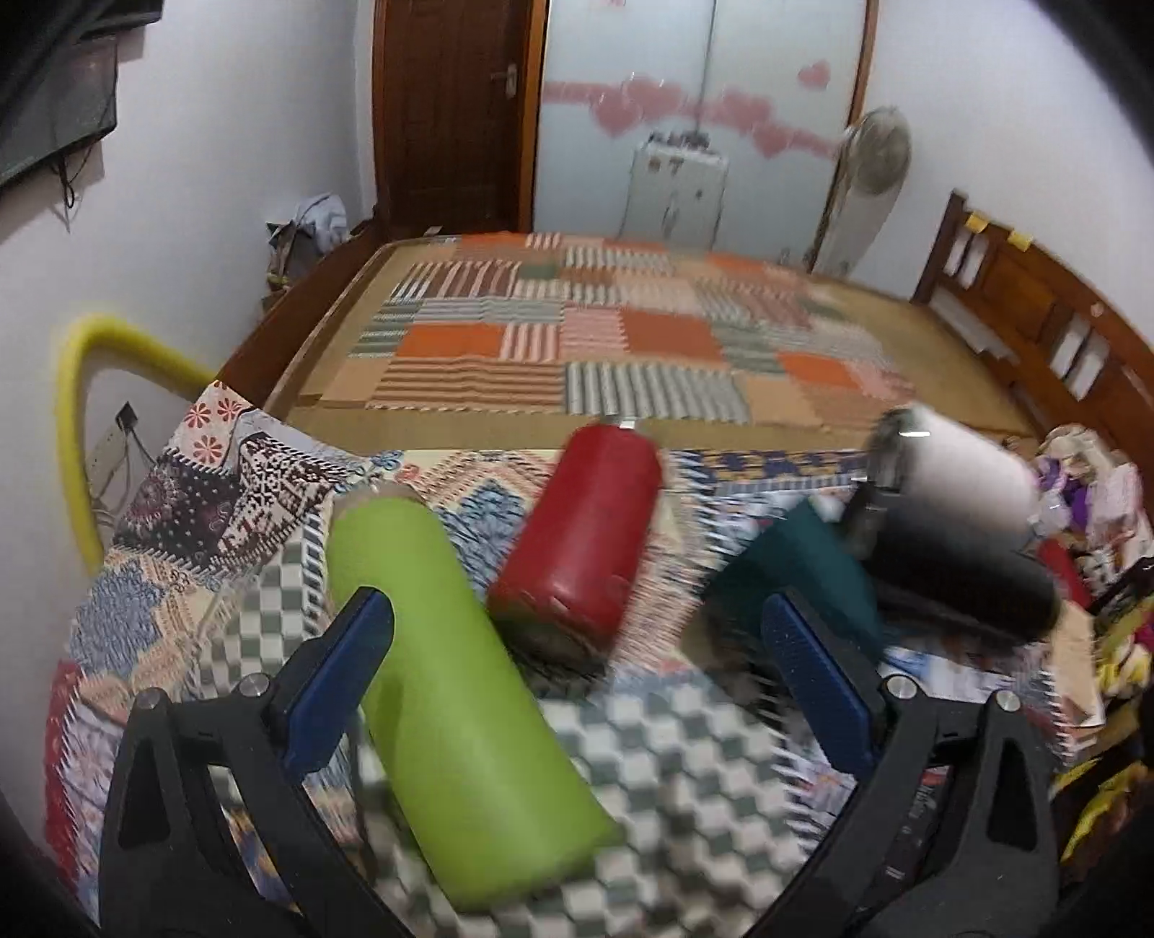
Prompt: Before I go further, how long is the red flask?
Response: Roughly 121 mm at its longest.

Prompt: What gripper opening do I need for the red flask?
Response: My estimate is 52 mm.

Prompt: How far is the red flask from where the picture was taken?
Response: The depth is 174 mm.

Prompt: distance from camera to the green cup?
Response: Roughly 120 mm from the viewpoint.

